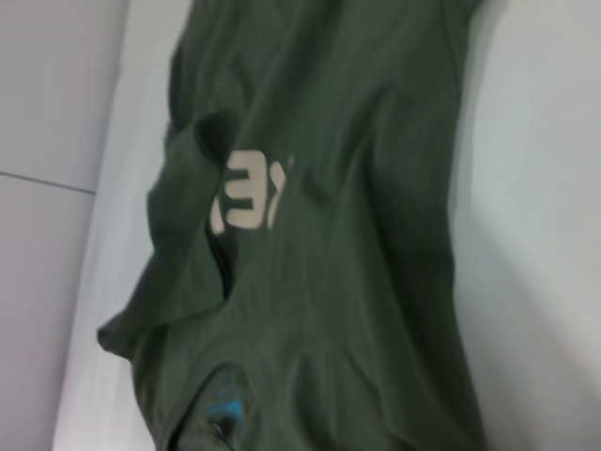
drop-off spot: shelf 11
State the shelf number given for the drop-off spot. The drop-off spot is shelf 11.
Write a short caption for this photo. A rumpled dark green shirt lies on a pale surface.
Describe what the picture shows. A slightly blurry close view shows a creased dark green shirt with pale printed lettering and a small blue patch near its neckline, spread on a whitish surface.
From the shirt seen at (358,235), how far is the surface at (15,383)? Reply in plain English. Straight line: 77.6 cm.
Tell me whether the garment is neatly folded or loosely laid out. Loosely laid out and wrinkled
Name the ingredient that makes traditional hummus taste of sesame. Tahini
